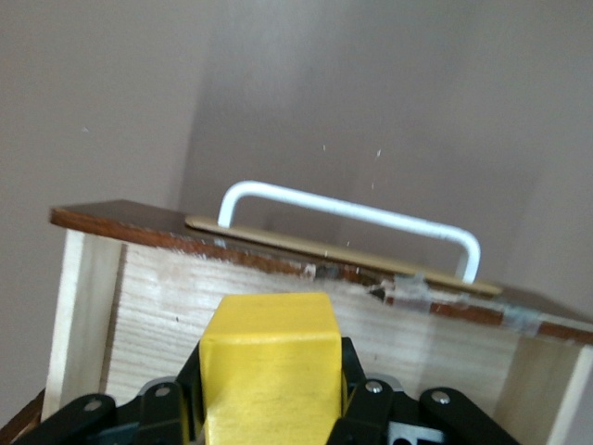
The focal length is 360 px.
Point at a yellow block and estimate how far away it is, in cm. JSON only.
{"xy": [271, 348], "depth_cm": 13.3}
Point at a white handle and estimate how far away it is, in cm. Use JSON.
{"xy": [244, 189], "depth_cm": 21.6}
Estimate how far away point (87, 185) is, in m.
0.363
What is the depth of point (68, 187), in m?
0.362
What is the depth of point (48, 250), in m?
0.369
